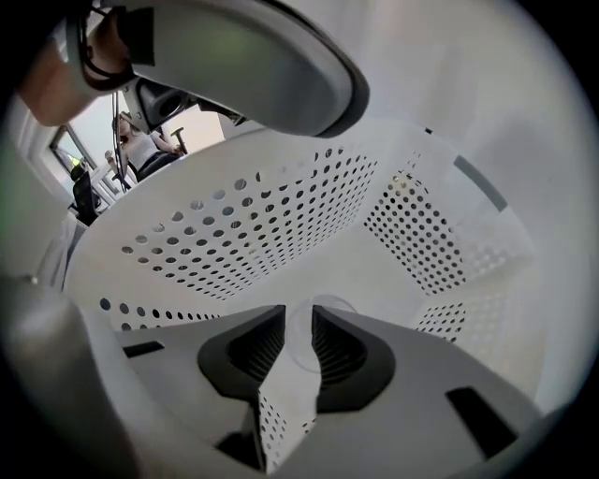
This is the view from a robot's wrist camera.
Work out how far the basket floor seen at [374, 271] is from the camera's viewpoint. Give it in m. Roughly 0.238 meters
distance from camera to pixel [362, 200] in m? Roughly 0.216 meters
Checking: how far is pixel [296, 286] from my camera right now in m? Roughly 0.233 meters
distance pixel [288, 277] and the basket floor seen at [374, 271]
Give it in m. Roughly 0.157 meters
Need depth of pixel [301, 326] from the camera. Give it in m. Roughly 0.212 meters
Now determine: pixel [226, 148] or pixel [288, 277], which is farther from the camera? Pixel [288, 277]
